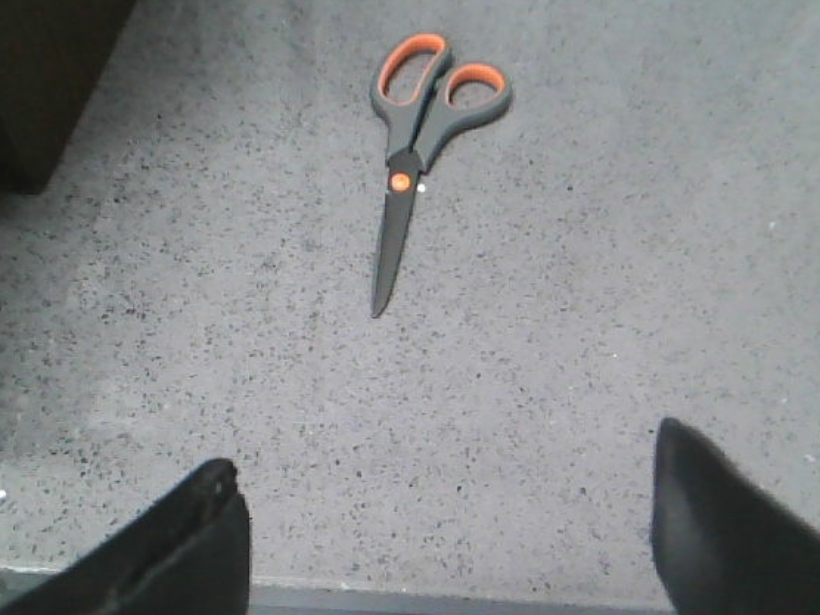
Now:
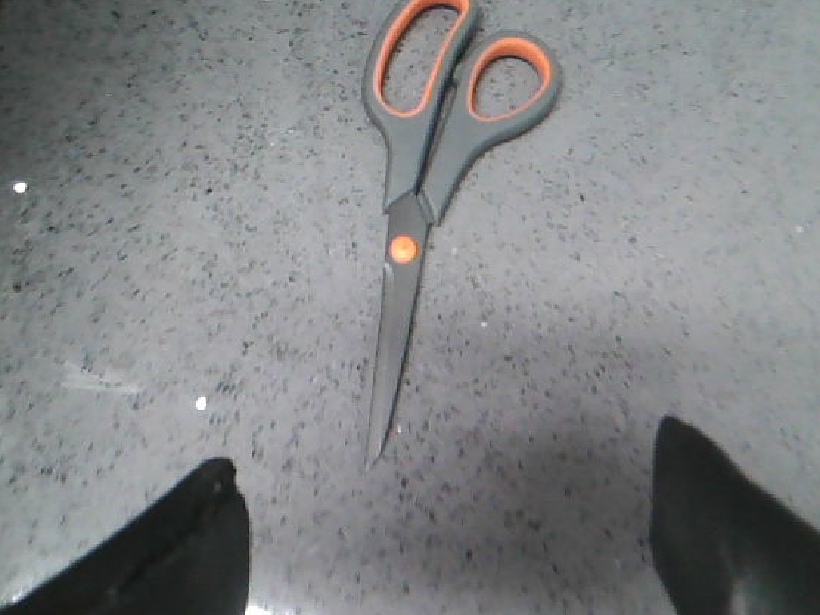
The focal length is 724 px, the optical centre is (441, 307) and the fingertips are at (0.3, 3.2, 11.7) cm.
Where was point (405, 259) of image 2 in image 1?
[401, 188]
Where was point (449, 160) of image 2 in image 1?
[433, 131]
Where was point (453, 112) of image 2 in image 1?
[435, 106]
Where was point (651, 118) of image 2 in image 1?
[579, 119]
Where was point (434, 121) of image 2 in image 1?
[421, 112]
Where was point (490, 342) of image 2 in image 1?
[467, 246]
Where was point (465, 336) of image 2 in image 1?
[447, 242]
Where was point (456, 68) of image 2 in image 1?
[436, 82]
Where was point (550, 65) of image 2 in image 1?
[504, 80]
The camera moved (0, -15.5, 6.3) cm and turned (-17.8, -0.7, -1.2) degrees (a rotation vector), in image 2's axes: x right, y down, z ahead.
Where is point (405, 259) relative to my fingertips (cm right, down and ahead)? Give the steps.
Same point in image 1: (401, 188)
Lens distortion: small
With the camera's turn undone = (401, 188) rotated by (17.8, 0.7, 1.2) degrees = (411, -65)
Parallax in y = -65 - 259 = -324 px
Pixels from centre = -65 - 307 = -372 px
Depth = (focal length * move down - pixels from centre * move ahead) / parallax = (724 * (-15.5) - (-372) * 6.3) / (-324) = (-11222 - (-2343.6)) / (-324) = -8878.4 / (-324) = 27.4 cm
Right of the camera = (x - centre x) * depth / focal length = (405 - 441) * 27.4 / 724 = -1.4 cm
Down from the camera = (y - centre y) * depth / focal length = (259 - 307) * 27.4 / 724 = -1.8 cm
From the fingertips = (right, down, depth) - fingertips = (-1.4, -1.8, 27.4) - (0.3, 3.2, 11.7) = (-1.7, -5.0, 15.7) cm
Is that point where the fingertips would close? no
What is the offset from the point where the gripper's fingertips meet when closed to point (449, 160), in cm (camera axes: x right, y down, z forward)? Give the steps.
Same point in image 1: (433, 131)
Lens distortion: small
With the camera's turn undone = (433, 131) rotated by (17.8, 0.7, 1.2) degrees = (448, -136)
Parallax in y = -136 - 160 = -296 px
Pixels from centre = -136 - 307 = -443 px
Depth = (focal length * move down - pixels from centre * move ahead) / parallax = (724 * (-15.5) - (-443) * 6.3) / (-296) = (-11222 - (-2790.9)) / (-296) = -8431.1 / (-296) = 28.5 cm
Right of the camera = (x - centre x) * depth / focal length = (449 - 441) * 28.5 / 724 = 0.3 cm
Down from the camera = (y - centre y) * depth / focal length = (160 - 307) * 28.5 / 724 = -5.8 cm
From the fingertips = (right, down, depth) - fingertips = (0.3, -5.8, 28.5) - (0.3, 3.2, 11.7) = (0.0, -9.0, 16.8) cm
Is that point where the fingertips would close? no
